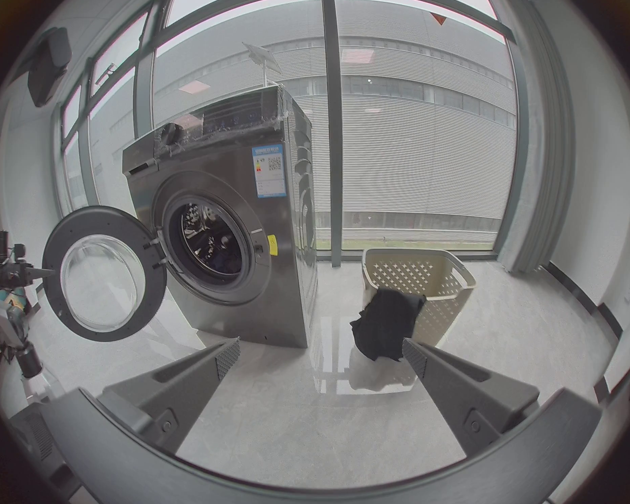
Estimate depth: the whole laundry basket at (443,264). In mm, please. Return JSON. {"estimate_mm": 618}
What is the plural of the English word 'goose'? Geese
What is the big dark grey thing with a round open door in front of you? It is a front-loading washing machine.
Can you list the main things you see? I see a washing machine, a plastic basket, a piece of black cloth, large windows and a curtain.
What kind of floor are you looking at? It is a shiny, light grey floor that reflects the things standing on it.
